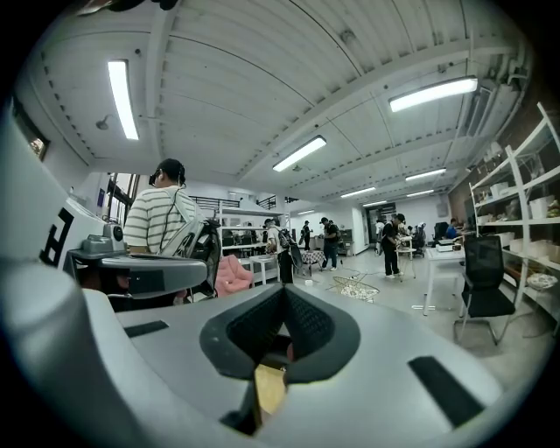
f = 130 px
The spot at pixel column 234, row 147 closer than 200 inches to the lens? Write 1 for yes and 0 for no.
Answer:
1
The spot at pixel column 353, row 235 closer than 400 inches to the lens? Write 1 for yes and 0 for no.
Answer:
1
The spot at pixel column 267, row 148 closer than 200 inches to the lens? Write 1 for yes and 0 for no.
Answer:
1
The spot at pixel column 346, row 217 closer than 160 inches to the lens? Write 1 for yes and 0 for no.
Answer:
0
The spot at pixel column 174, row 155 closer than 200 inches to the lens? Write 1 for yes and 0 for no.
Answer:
1
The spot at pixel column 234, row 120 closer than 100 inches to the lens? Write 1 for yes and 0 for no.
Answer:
1
